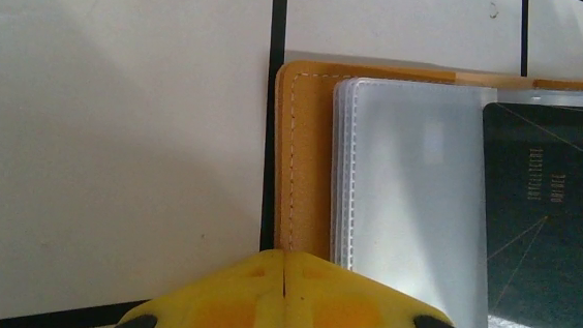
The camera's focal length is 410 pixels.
How far ahead of the fingertips, along the gripper's axis, is the dark VIP card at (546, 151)? Measure in mm.
Approx. 25 mm.

Which side would I find the dark VIP card on relative to my fingers, left or right?
Right.

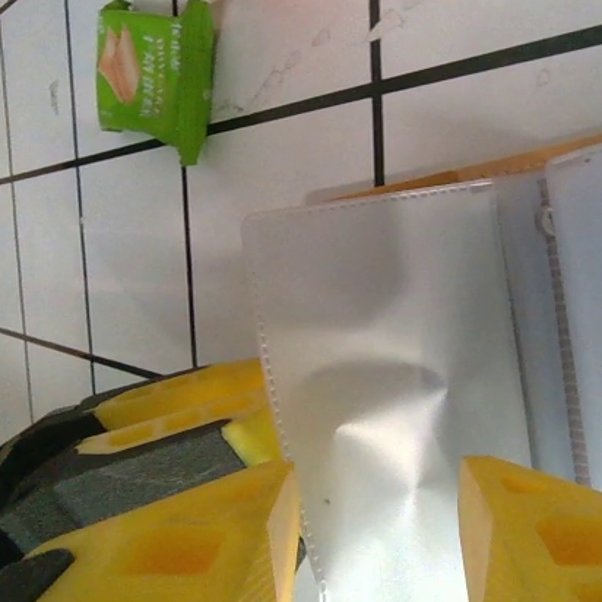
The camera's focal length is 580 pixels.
How far ahead of the fingertips, along the gripper's axis, is the green packet? Measure in mm.
Approx. 148 mm.

Which side would I find the green packet on relative to my fingers, left or right?
Left.

